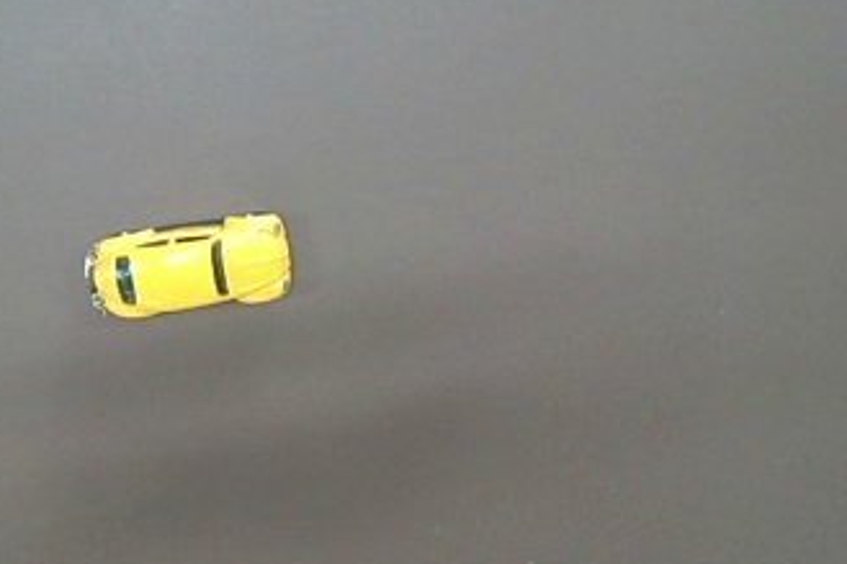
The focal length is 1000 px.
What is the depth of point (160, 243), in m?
0.526
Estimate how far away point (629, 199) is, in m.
0.548
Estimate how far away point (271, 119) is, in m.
0.534
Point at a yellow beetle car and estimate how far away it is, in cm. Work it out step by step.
Position in the image: (158, 271)
Endpoints: (89, 279), (288, 254)
Size in pixels = sqrt((288 - 89)**2 + (279 - 254)**2) = 201 px
Real size ~ 10.7 cm
Distance from the camera = focal length * real size / size in pixels = 1000 * 10.7 / 201 = 53.2 cm
